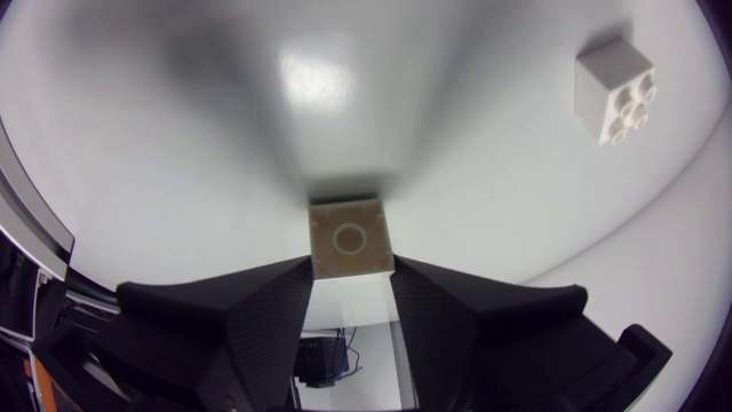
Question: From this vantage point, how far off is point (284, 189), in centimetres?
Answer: About 9.9 centimetres.

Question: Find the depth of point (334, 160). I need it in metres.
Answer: About 0.089 metres.

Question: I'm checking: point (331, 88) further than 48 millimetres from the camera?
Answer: Yes.

